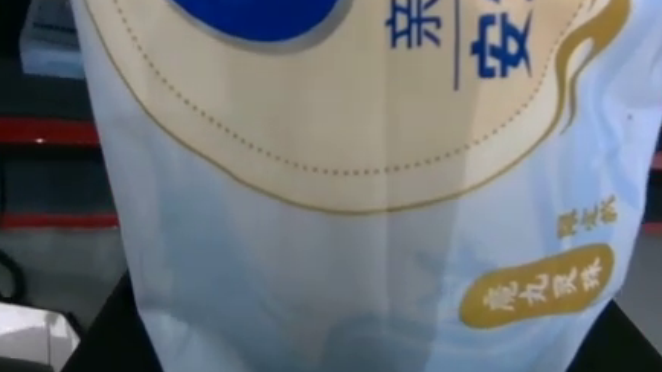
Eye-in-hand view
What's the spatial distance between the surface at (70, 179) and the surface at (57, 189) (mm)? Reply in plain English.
A string stretched from the surface at (70, 179) to the surface at (57, 189) would measure 36 millimetres.
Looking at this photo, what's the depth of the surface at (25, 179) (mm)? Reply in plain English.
The camera is separated from the surface at (25, 179) by 1011 millimetres.
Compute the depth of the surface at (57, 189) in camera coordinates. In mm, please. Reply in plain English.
The surface at (57, 189) appears at a camera distance of 1022 millimetres.
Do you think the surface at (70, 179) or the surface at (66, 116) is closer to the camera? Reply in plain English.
The surface at (70, 179) and the surface at (66, 116) differ in depth, and the closer of them is the surface at (66, 116).
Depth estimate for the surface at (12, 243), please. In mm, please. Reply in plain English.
In camera coordinates, the surface at (12, 243) has a depth of 1051 millimetres.
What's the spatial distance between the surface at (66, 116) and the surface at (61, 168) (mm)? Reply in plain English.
The Euclidean distance from the surface at (66, 116) to the surface at (61, 168) measures 412 millimetres.
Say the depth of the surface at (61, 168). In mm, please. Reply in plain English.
The surface at (61, 168) is at a depth of 1030 millimetres.
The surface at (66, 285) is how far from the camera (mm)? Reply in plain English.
Looking through the camera, the surface at (66, 285) is about 1064 millimetres away.
